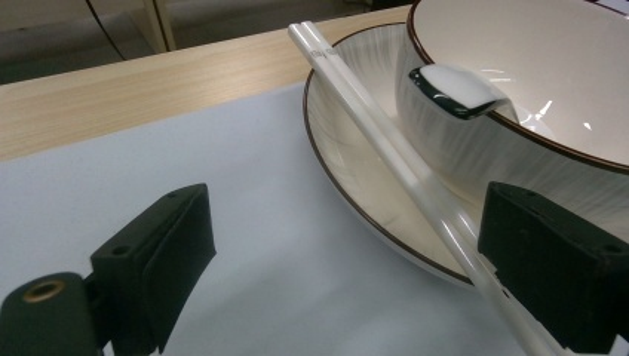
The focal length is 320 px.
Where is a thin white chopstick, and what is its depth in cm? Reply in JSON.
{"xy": [435, 202], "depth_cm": 11.5}
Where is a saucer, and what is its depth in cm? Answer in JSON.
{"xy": [365, 183], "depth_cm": 15.8}
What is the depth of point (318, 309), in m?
0.125
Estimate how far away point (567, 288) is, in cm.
6.4
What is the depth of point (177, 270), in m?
0.075
